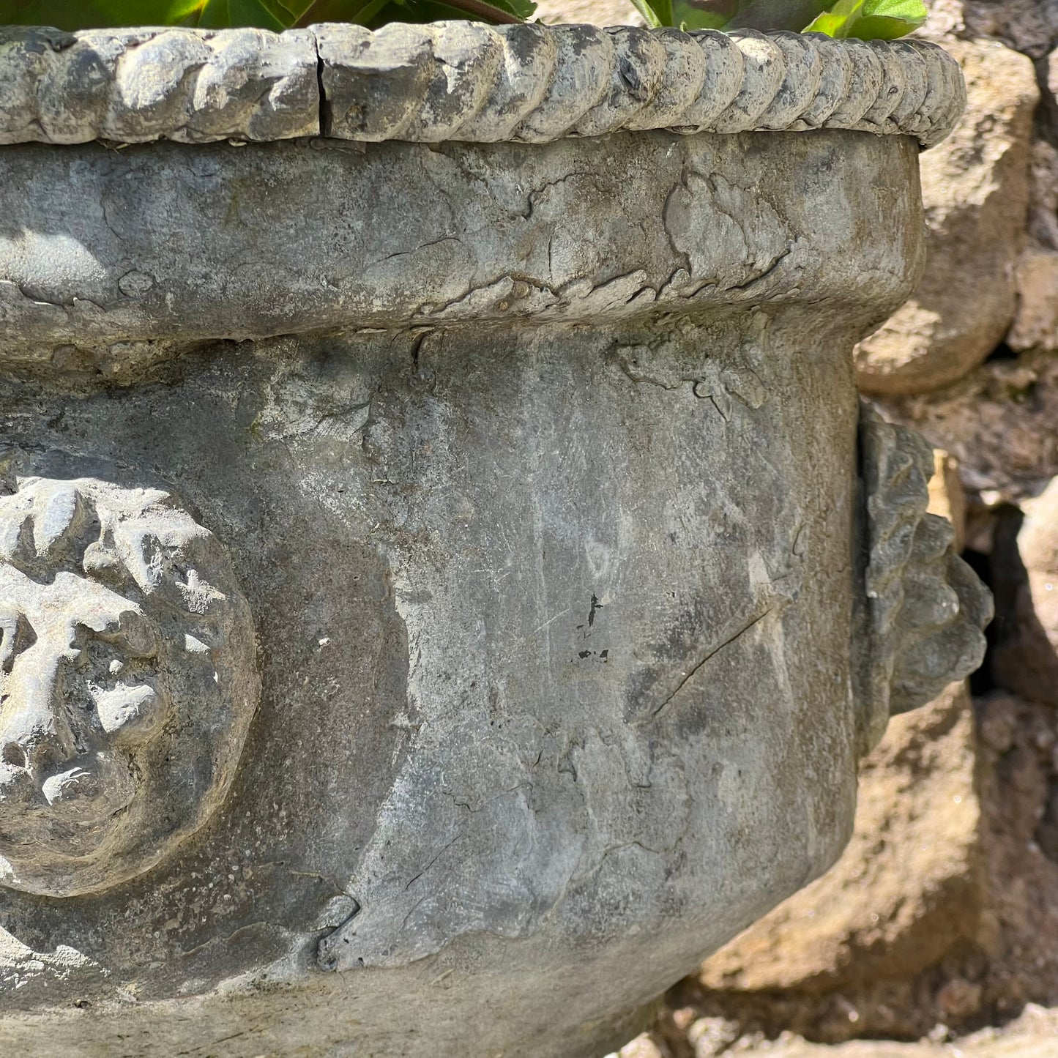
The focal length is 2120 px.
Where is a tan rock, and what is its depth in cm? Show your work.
Pixel: (964, 234)
Endpoints: (919, 389), (1015, 53)
Span in pixels = √((1015 − 919)² + (389 − 53)²) = 349 px
Actual span ≈ 12.5 cm
Depth = focal length × actual span / span in pixels = 2120 × 12.5 / 349 = 75.9 cm
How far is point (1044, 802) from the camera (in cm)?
77.0
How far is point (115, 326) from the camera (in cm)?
50.5
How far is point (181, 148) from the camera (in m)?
0.497
